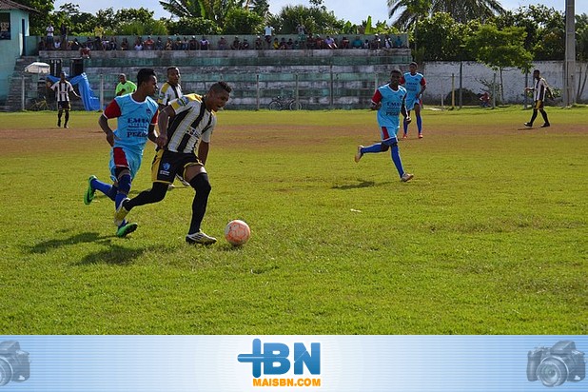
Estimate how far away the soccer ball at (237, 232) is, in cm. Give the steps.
Opposite edges: (237, 219), (237, 246)
Physical size ≈ 28.1 cm
Size in pixels = 246 - 219 = 27 px
Focal length ≈ 890 px
Depth = focal length * physical size / size in pixels = 890 * 28.1 / 27 = 926.3 cm
